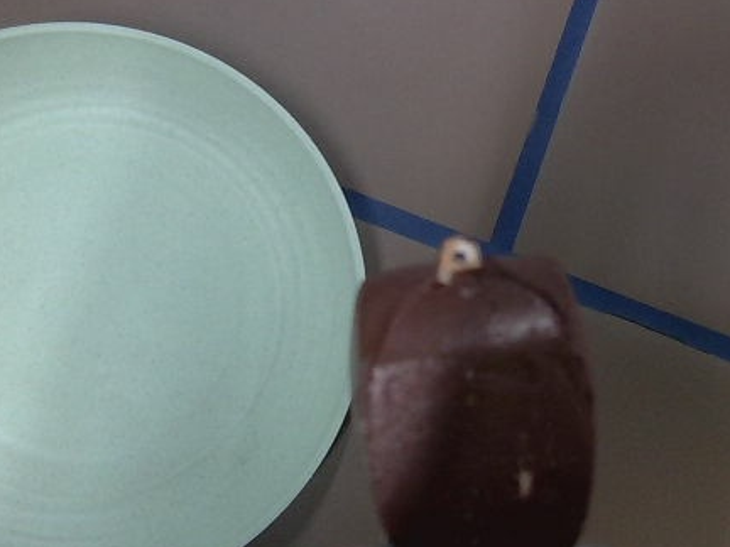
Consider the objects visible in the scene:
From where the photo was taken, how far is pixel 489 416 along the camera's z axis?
4.53 inches

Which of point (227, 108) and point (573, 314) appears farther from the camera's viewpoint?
point (227, 108)

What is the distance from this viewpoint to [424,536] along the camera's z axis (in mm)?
118

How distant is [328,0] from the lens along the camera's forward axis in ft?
1.037

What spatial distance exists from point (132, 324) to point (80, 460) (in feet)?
0.172

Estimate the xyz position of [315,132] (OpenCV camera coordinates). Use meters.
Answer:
(-0.020, -0.057, 0.314)

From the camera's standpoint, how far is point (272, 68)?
1.026 feet

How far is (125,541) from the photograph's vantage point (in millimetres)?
291

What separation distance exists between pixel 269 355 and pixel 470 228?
0.095 m

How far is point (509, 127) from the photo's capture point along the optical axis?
1.059 ft

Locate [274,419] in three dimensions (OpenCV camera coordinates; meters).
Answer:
(-0.034, 0.055, 0.301)

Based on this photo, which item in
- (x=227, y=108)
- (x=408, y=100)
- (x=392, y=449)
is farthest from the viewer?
(x=408, y=100)

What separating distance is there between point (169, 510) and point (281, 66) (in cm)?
17.5

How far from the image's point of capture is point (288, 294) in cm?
30.5

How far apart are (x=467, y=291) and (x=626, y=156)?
239 mm

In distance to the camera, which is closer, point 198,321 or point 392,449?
point 392,449

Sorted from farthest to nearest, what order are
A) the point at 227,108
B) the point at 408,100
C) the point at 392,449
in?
1. the point at 408,100
2. the point at 227,108
3. the point at 392,449

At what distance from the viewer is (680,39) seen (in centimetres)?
33.2

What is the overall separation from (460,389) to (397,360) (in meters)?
0.010

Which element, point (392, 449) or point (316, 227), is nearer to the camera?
point (392, 449)

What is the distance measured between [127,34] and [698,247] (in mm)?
246

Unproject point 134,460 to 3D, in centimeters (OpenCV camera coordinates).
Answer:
(-8.5, 6.9, 29.9)

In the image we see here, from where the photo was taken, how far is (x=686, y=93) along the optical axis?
33.1 centimetres
